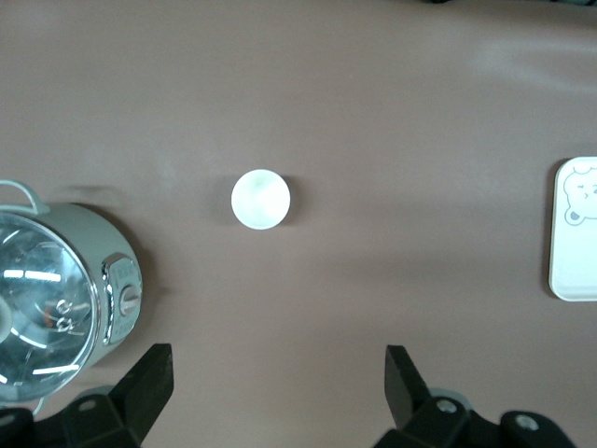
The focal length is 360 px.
Question: How far away does the point at column 245, row 245 sit from the point where this was shot? A rough figure will do. Write numbers in words.
Answer: five hundred sixty-four millimetres

Question: Along the viewing direction, how far away is the point at column 543, row 337? A rough figure will do. Write numbers in words.
Answer: five hundred seventy-five millimetres

Question: Guess how far the point at column 309, row 227 is from the lens. A rough figure will do. Write numbers in words.
Answer: five hundred sixty millimetres

Question: Looking at this photo, what's the depth of the point at column 395, row 143? A rough figure will do. Write numbers in words.
Answer: five hundred forty-five millimetres

Question: What's the z-distance of the point at column 452, row 385 from the camera? A rough figure will do. Write numbers in words.
Answer: five hundred eighty-five millimetres

Question: How far does the point at column 145, row 271 lie from the point of view of this shot? A rough figure will do. Write numbers in words.
Answer: five hundred sixty-eight millimetres

